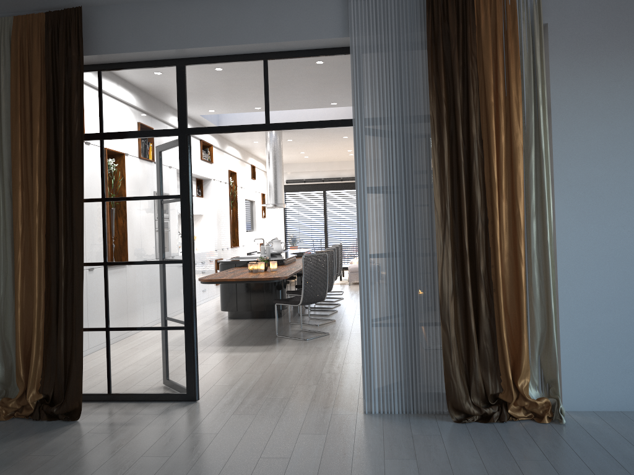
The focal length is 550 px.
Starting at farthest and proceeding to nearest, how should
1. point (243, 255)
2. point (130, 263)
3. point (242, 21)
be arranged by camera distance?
1. point (243, 255)
2. point (130, 263)
3. point (242, 21)

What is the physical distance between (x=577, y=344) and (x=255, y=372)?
2.77 m

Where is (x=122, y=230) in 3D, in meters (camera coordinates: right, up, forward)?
(-1.55, -0.06, 4.38)

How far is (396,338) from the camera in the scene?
388 centimetres

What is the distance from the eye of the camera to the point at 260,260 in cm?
711

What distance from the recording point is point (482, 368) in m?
3.73

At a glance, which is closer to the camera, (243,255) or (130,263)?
(130,263)

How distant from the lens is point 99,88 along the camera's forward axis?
4399mm

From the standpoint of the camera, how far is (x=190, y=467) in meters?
3.10

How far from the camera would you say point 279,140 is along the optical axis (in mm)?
10984

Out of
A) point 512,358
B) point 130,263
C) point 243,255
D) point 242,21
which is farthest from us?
point 243,255

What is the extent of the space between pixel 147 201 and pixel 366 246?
70.7 inches

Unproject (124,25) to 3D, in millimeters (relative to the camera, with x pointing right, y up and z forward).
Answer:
(-1455, 1501, 4156)

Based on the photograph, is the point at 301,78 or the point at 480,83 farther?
the point at 301,78

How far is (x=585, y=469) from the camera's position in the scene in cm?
291

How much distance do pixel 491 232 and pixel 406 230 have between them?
58 cm

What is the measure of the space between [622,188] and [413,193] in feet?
4.66

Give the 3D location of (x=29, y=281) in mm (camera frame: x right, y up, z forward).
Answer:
(-2167, -442, 4137)

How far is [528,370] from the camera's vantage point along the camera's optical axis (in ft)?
12.0

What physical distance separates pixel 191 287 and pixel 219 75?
1674 mm

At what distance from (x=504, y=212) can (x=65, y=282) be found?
10.5 feet

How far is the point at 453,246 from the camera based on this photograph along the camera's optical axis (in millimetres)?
3755

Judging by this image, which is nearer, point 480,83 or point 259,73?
point 480,83
